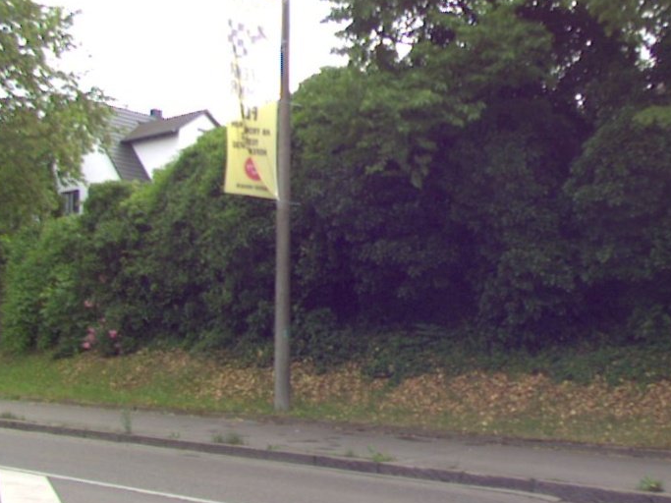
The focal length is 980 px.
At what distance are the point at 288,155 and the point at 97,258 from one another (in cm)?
829

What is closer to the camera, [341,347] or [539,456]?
[539,456]

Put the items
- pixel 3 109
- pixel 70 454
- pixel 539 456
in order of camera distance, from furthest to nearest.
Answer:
1. pixel 3 109
2. pixel 70 454
3. pixel 539 456

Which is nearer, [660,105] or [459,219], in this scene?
[660,105]

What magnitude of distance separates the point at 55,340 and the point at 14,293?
65.4 inches

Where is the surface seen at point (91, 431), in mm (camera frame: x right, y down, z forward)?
(-4005, 2907, 16394)

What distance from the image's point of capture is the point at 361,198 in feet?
57.0

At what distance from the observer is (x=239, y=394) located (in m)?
19.3

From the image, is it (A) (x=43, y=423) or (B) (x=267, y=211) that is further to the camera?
(B) (x=267, y=211)

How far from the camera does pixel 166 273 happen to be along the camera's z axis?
2221cm

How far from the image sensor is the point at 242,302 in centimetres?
2050

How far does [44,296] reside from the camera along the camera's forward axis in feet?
83.4

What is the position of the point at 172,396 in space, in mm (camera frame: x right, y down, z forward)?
(-3321, 2893, 20213)

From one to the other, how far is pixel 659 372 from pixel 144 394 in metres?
10.8

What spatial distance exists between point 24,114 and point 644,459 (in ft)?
73.6

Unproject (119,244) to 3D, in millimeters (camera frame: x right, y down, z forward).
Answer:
(-4953, -144, 23029)

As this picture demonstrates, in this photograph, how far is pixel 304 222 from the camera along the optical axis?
18.7 meters

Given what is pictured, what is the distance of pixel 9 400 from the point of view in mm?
23296

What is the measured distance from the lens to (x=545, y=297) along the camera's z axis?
15.7 m

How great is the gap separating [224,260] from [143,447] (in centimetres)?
585

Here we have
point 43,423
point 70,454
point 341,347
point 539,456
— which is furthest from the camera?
point 341,347

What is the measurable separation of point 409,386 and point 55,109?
1670 centimetres

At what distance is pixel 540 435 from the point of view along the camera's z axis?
13.4 metres
